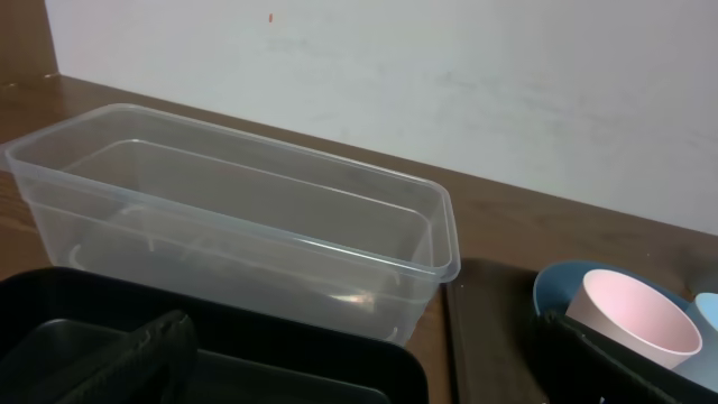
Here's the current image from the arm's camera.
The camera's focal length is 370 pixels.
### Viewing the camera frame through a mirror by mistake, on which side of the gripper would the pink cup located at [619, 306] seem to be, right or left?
left

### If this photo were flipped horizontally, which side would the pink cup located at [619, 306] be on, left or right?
left

